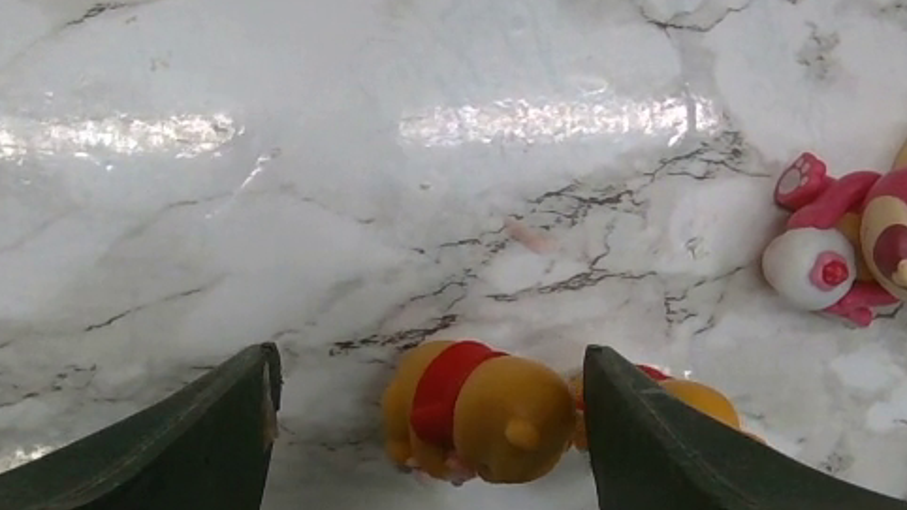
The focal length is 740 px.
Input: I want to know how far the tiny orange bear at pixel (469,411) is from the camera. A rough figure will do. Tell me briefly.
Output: Close to 13 cm.
